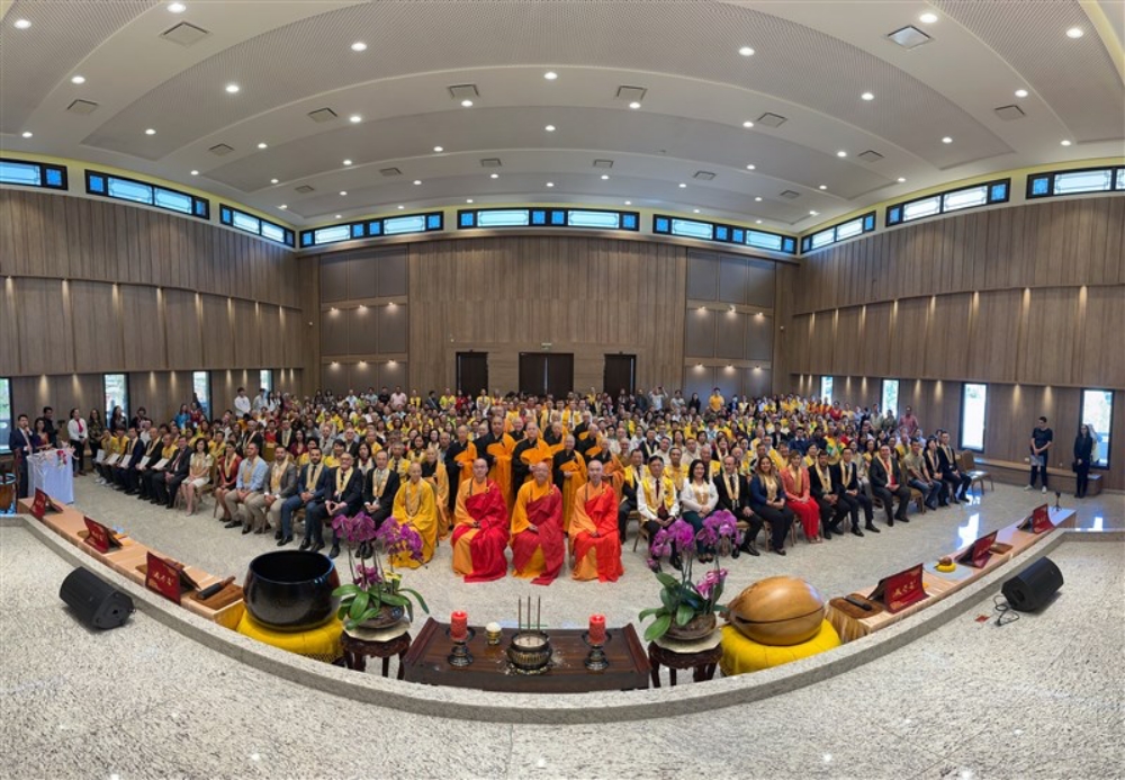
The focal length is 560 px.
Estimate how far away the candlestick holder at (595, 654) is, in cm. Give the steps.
Edge pixels: (597, 642), (597, 672)
Physical span ≈ 16.8 cm
Apparent span = 672 - 642 = 30 px
Depth = focal length * physical span / apparent span = 560 * 16.8 / 30 = 313.6 cm
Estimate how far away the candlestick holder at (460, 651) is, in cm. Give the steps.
Edge pixels: (467, 631), (467, 666)
Physical span ≈ 20.5 cm
Apparent span = 666 - 631 = 35 px
Depth = focal length * physical span / apparent span = 560 * 20.5 / 35 = 328.0 cm
